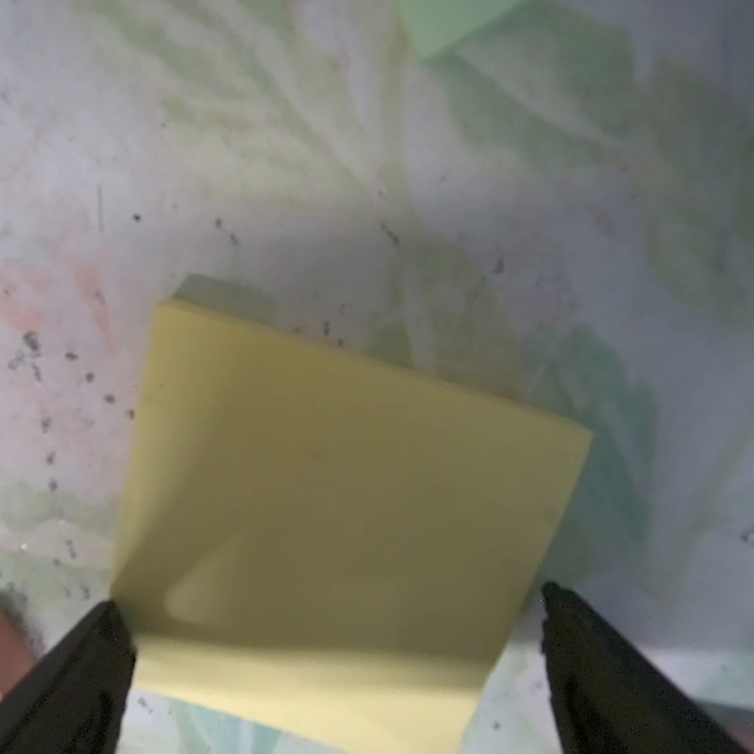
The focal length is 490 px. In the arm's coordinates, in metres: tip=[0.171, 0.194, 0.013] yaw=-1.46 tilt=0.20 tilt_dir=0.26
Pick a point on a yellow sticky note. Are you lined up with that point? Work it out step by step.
Yellow sticky note: at (343, 510)
Where the gripper would land: (327, 615)
Gap right in the picture ≈ 0.003 m
Gap up in the picture ≈ 0.024 m
Picture right, in the arm's axes = (cos(yaw), sin(yaw)) = (cos(-1.46), sin(-1.46)) = (0.111, -0.994)
Picture up, in the arm's axes = (-sin(yaw), cos(yaw)) = (0.994, 0.111)
Move = gap right × picture right + gap up × picture up = 0.003 × (0.111, -0.994) + 0.024 × (0.994, 0.111) = (0.024, 0.000) m
Goal = tip + move = (0.171, 0.194) + (0.024, 0.000) = (0.195, 0.194) m
Distance to move = √(0.024² + 0.000²) = 0.024 m
Lined up (within 0.02 m)? 0.024 ≥ 0.02, so no
